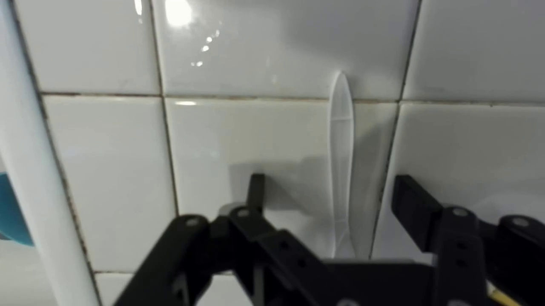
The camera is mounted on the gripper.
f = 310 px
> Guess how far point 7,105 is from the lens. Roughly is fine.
Maybe 15 centimeters.
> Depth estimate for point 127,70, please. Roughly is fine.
The camera is 14 centimeters from point 127,70.
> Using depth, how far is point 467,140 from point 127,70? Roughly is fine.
Approximately 17 centimeters.
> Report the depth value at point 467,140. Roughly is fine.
About 16 centimeters.
